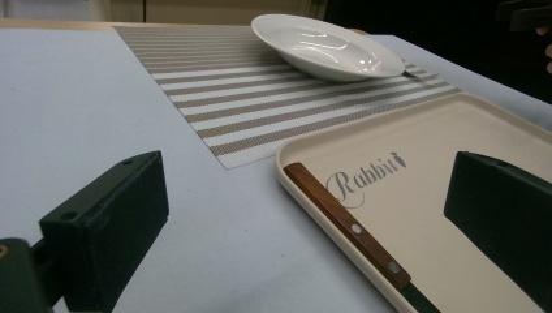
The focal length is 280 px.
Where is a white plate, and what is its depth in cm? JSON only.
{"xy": [336, 55], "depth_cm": 43.9}
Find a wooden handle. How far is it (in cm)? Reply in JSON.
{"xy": [296, 171], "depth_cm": 19.1}
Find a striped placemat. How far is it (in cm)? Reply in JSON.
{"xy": [250, 103], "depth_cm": 27.8}
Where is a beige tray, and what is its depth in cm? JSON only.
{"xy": [402, 144], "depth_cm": 27.7}
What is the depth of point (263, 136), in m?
0.240
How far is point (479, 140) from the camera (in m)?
0.324
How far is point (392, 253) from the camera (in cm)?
17.1
